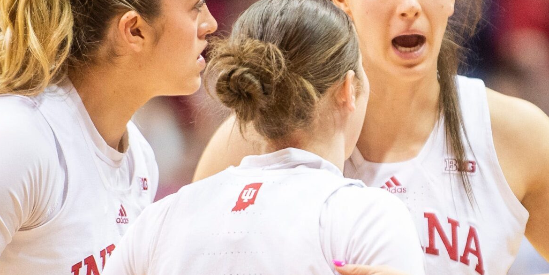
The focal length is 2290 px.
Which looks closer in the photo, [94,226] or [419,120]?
[94,226]

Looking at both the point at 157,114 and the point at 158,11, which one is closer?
the point at 158,11

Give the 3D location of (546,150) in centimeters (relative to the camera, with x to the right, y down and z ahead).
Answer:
(79, 4, 663)

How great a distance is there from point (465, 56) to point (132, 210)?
6.11 ft

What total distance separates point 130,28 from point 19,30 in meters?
0.30

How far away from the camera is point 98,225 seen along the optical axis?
18.7ft

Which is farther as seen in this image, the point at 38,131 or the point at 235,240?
the point at 38,131

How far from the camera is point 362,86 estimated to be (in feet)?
16.7

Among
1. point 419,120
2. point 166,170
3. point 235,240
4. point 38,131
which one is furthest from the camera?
point 166,170

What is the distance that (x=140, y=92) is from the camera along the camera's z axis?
19.8ft

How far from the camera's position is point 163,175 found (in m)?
15.1

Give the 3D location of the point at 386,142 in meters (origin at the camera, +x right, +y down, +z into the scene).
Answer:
(0.32, 0.02, 6.68)

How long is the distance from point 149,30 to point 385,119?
105cm

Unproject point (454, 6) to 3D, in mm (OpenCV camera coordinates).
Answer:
(597, -432, 7564)

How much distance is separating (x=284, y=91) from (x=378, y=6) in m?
1.92

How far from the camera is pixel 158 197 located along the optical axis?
13.9 meters

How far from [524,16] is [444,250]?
421 inches

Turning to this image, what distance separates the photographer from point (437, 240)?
634 centimetres

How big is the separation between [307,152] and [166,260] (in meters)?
0.40

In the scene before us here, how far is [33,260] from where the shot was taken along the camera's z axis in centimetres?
550

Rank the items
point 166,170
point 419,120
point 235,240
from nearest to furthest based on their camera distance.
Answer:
point 235,240 → point 419,120 → point 166,170

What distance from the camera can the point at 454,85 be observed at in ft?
22.3

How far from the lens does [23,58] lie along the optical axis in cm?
574
